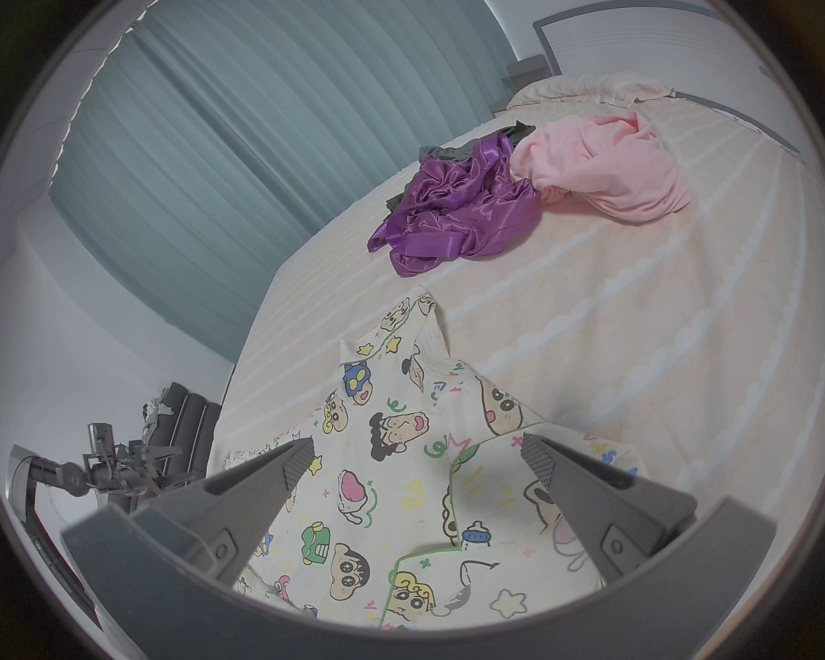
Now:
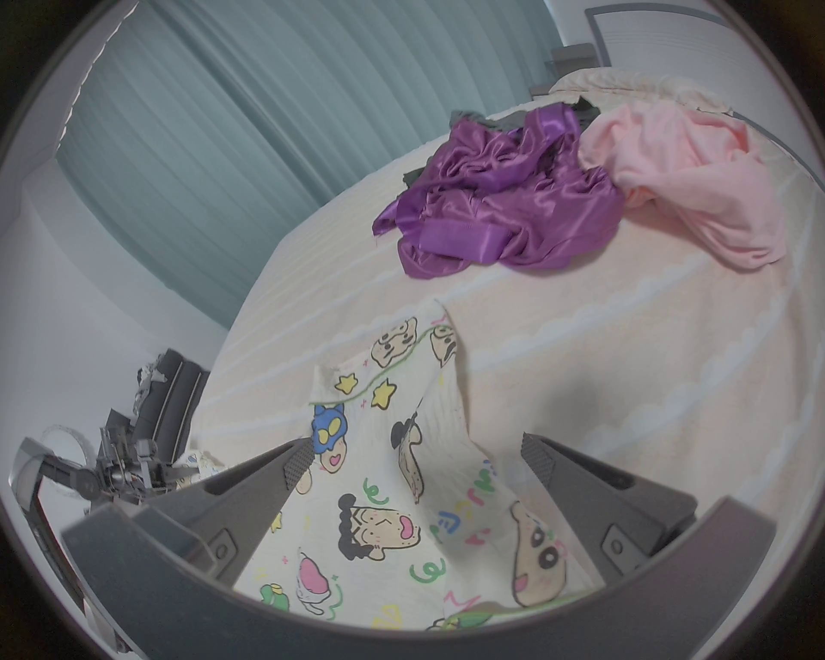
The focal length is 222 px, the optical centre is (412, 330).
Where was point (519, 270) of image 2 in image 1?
[472, 258]
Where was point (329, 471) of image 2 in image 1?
[360, 404]
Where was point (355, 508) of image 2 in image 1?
[382, 420]
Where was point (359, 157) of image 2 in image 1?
[340, 185]
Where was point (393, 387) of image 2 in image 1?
[399, 339]
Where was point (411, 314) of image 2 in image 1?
[405, 296]
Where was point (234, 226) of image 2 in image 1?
[230, 259]
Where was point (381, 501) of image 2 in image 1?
[401, 409]
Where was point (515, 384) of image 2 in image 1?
[475, 322]
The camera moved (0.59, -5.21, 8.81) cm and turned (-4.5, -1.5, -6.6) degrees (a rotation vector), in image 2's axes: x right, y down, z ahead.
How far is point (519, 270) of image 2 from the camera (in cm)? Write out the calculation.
In image 1: (472, 258)
Lens distortion: too large to triangulate
Depth by eye ≈ 18.1 cm
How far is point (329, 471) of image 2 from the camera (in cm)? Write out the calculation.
In image 1: (360, 404)
Lens distortion: too large to triangulate
Depth by eye ≈ 14.3 cm
